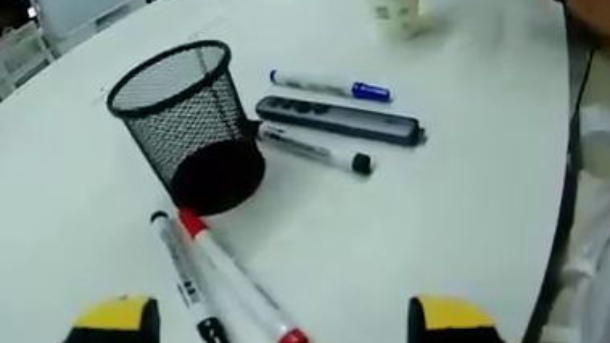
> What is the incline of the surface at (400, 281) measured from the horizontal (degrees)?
0 deg.
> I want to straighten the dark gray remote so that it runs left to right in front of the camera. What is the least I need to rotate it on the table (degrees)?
29 deg.
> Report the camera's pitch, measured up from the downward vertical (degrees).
47 deg.
